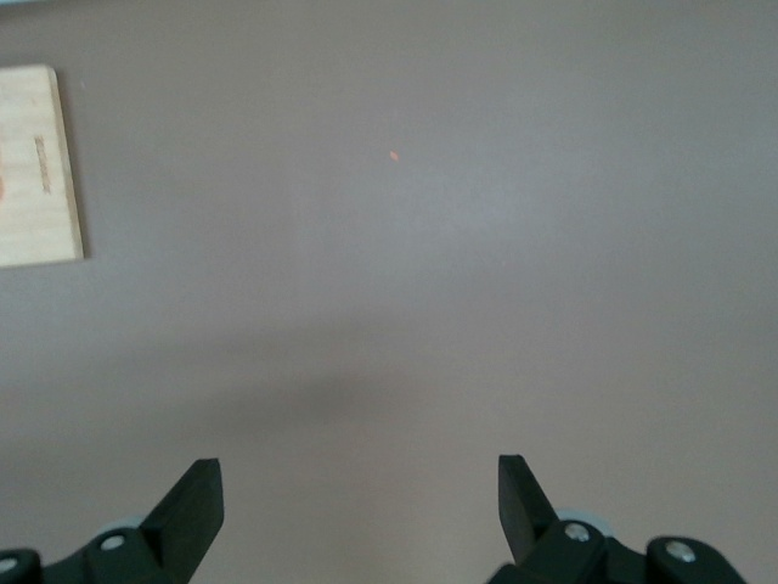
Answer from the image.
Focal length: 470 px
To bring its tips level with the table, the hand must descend 45 centimetres.
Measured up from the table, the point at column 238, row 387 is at 0 centimetres.
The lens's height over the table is 61 centimetres.
